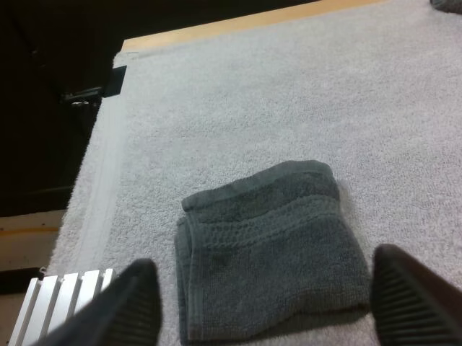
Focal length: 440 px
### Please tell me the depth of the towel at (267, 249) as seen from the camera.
The towel at (267, 249) lies at roughly 13.4 in from the camera.

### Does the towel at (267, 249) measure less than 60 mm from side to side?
No

